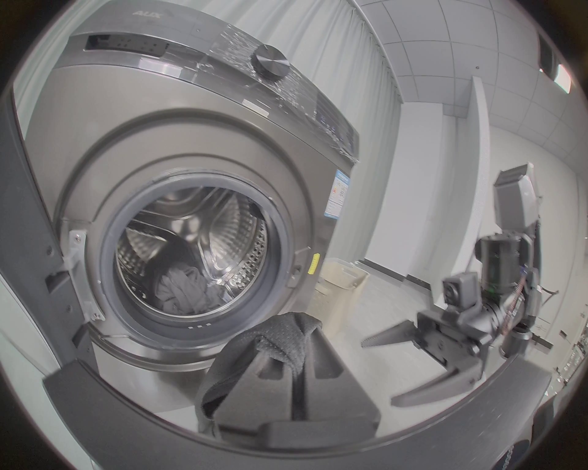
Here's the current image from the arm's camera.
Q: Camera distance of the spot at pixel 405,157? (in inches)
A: The depth is 76.1 in.
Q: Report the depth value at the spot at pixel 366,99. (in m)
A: Around 1.186 m.
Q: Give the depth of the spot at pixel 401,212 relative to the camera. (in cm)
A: Approximately 201.4 cm.
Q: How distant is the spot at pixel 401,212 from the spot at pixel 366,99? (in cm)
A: Looks like 155.9 cm.
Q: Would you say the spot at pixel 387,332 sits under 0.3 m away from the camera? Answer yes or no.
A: Yes.
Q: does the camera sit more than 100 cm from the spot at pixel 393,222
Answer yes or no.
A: Yes.
